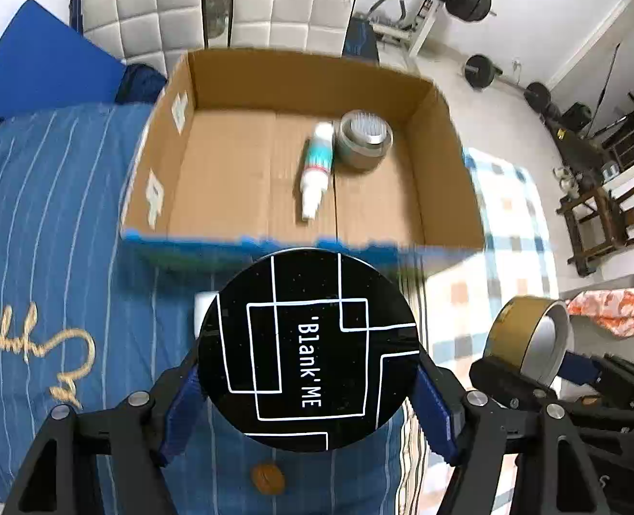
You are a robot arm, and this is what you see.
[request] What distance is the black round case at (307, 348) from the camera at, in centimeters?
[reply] The black round case at (307, 348) sits about 9.1 cm away.
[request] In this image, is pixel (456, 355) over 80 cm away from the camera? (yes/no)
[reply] no
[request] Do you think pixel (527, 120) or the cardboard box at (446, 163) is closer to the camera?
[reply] Looks like the cardboard box at (446, 163).
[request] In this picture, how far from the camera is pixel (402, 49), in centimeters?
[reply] Maybe 165.5 cm.
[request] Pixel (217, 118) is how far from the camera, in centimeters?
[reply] It's 35.9 cm away.
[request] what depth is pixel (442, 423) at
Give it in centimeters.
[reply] 6.8 cm or so.
